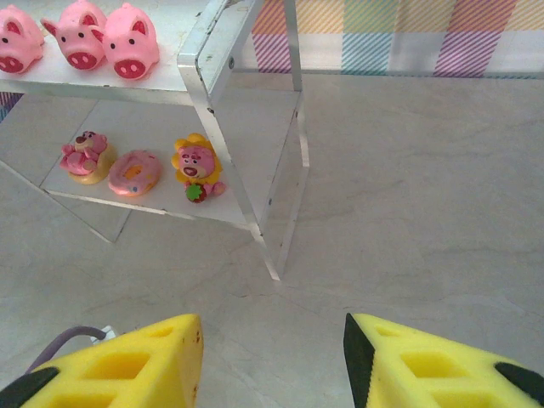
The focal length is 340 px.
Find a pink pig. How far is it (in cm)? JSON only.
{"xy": [82, 50], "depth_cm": 20.6}
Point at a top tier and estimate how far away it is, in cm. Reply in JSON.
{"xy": [184, 21], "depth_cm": 23.3}
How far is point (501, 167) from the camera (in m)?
0.512
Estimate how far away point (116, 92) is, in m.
0.210
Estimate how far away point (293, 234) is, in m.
0.506
